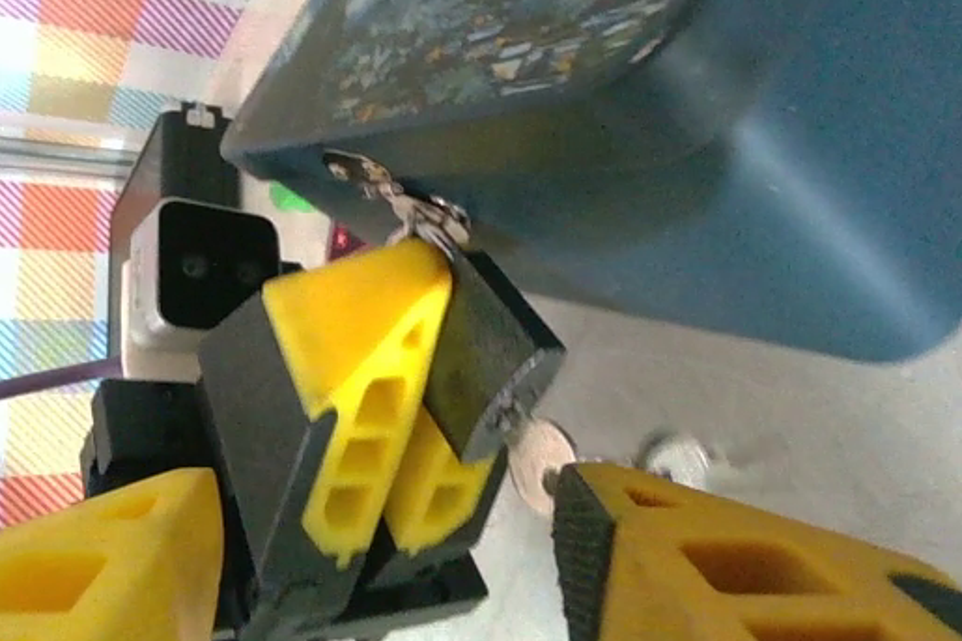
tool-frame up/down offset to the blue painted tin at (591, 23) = Up: 5.6cm.
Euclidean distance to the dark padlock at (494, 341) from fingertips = 4.8cm.
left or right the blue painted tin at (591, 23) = Right.
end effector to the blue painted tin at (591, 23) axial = 2.3cm.
